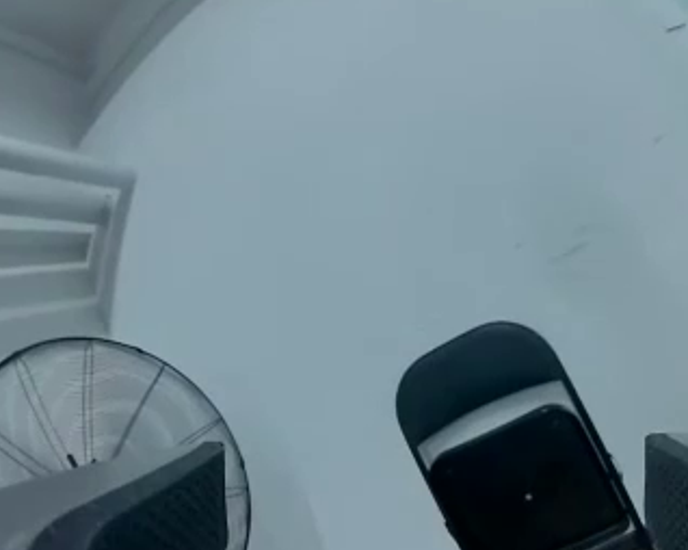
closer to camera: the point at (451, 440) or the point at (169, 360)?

the point at (451, 440)

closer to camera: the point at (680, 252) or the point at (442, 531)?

the point at (680, 252)

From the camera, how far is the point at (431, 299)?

32.1 inches

